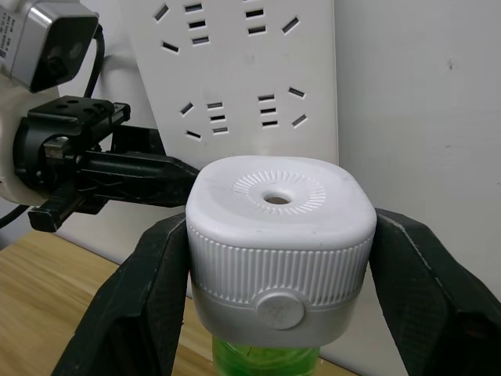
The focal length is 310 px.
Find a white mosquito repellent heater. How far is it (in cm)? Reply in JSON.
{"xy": [279, 236], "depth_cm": 7.6}
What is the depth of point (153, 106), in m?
0.139
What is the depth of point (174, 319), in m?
0.076
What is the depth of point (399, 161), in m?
0.184
